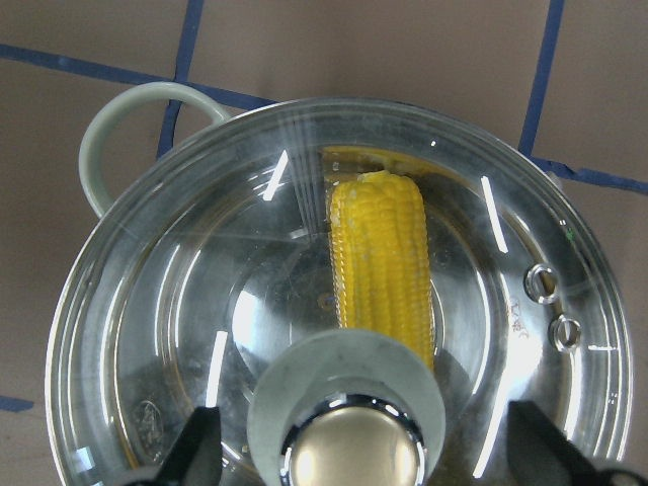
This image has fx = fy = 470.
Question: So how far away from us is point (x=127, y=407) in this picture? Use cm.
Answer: 21.6 cm

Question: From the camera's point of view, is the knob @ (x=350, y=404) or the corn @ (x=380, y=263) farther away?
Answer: The corn

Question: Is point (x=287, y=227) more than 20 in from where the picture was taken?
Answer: No

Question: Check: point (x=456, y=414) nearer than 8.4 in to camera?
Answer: No

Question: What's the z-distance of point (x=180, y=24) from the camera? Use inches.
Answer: 12.4 in

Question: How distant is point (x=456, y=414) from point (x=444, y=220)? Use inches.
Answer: 4.4 in

